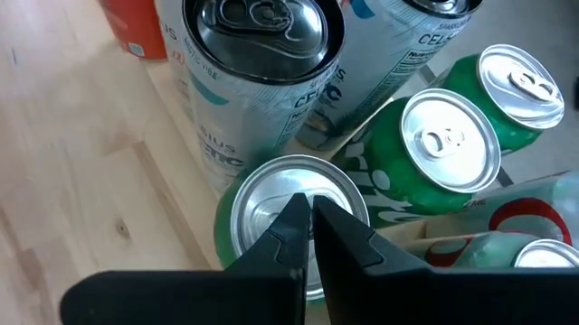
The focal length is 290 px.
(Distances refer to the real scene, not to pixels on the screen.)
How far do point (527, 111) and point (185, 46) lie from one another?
0.169 meters

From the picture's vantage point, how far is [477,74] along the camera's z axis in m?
0.157

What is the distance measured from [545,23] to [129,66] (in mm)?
2422

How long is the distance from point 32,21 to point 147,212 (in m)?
0.226

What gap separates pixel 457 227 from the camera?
21.0 centimetres

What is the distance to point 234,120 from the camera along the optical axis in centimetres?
10.8

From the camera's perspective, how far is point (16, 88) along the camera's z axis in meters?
0.263

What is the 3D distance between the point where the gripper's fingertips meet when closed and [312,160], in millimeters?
27

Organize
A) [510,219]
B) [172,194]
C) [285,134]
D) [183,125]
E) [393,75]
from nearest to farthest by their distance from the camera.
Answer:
[285,134] < [393,75] < [510,219] < [183,125] < [172,194]

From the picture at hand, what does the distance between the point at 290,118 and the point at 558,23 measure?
2.543 meters

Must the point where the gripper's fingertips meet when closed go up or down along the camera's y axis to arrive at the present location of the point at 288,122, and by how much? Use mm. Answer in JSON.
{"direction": "up", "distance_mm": 33}

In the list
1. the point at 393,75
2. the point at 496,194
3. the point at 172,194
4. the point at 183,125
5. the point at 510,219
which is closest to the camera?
the point at 393,75

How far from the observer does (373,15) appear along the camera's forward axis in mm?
126

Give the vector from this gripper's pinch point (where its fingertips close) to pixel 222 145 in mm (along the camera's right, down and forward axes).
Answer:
(-41, -25, 27)

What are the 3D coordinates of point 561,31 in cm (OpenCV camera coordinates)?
(169.3, -80.2, 180.2)

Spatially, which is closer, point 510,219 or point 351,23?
point 351,23

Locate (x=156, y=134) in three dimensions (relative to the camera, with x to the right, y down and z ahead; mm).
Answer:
(-124, -24, 277)

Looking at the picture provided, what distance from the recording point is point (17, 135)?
0.251 m

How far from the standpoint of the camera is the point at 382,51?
5.38 inches

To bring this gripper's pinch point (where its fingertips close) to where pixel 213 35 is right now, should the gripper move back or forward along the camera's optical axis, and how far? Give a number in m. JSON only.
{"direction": "back", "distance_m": 0.019}

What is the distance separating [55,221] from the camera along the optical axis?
0.237 metres

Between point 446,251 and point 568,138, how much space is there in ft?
6.292

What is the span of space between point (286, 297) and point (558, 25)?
2.596m

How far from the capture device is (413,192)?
0.137 metres

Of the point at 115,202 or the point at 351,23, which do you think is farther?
the point at 115,202

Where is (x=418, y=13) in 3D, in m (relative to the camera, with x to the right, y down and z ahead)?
(0.053, -0.059, 0.117)

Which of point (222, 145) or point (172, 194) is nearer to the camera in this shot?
point (222, 145)
